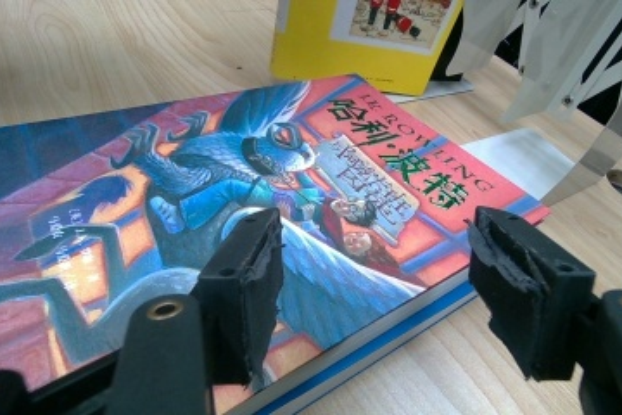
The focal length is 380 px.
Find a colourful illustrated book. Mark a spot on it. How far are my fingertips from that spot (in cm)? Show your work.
Where the fingertips would meet: at (376, 229), depth ≈ 11.2 cm
Colourful illustrated book: at (375, 38), depth ≈ 32.0 cm
Ahead = object depth - fingertip depth = 32.0 - 11.2 = 20.8 cm
Right of the fingertips ≈ 1.6 cm
Down from the fingertips ≈ -15.0 cm
Total distance = √(ahead² + right² + down²) = √(20.8² + 1.6² + (-15.0)²) = 25.7 cm
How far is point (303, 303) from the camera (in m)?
0.139
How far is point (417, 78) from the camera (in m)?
0.355
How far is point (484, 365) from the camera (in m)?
0.196
